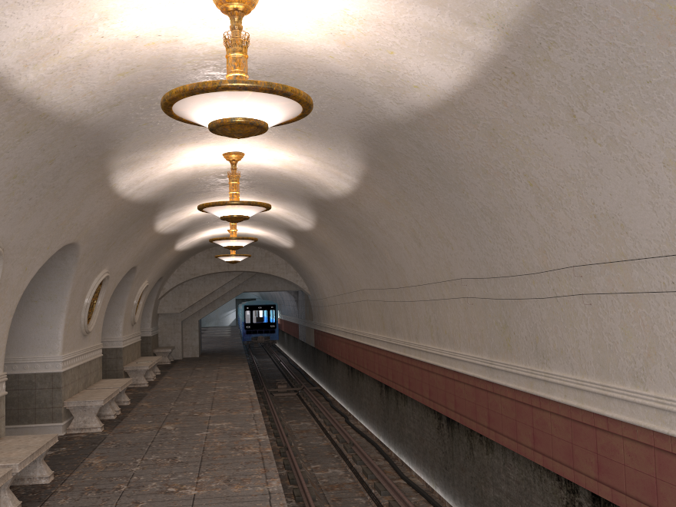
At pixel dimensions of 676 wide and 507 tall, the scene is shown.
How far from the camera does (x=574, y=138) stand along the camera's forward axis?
4.61 meters

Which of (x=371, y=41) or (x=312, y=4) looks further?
(x=371, y=41)

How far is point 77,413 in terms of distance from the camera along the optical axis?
10.7m

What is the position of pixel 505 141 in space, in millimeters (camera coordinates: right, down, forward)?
(1313, -875, 5363)

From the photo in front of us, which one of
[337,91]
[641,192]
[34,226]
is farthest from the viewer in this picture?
[34,226]

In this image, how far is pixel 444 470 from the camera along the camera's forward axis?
10016 mm

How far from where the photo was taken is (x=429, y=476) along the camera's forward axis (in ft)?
35.5

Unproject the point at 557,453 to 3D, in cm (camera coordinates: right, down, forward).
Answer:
(202, 184, 631)

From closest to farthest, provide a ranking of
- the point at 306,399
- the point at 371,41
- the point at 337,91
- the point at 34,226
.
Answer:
the point at 371,41
the point at 337,91
the point at 34,226
the point at 306,399

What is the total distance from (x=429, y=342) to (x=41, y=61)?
7.11 meters

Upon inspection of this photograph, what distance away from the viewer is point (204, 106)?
4267 mm

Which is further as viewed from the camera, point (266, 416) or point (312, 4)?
point (266, 416)

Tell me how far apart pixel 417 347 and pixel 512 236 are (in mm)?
4767

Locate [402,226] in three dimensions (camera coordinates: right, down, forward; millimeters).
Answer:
(880, -364, 9374)

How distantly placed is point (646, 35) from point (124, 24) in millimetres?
3270

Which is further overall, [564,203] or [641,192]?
[564,203]

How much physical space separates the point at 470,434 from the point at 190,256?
15.5 m

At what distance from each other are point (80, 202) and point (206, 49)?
3570 millimetres

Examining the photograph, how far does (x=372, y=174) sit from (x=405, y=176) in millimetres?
823

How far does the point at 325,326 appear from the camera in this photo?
21437 millimetres

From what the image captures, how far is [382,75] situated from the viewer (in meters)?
5.58

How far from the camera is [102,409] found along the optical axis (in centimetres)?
1187

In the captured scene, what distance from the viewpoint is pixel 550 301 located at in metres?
6.18
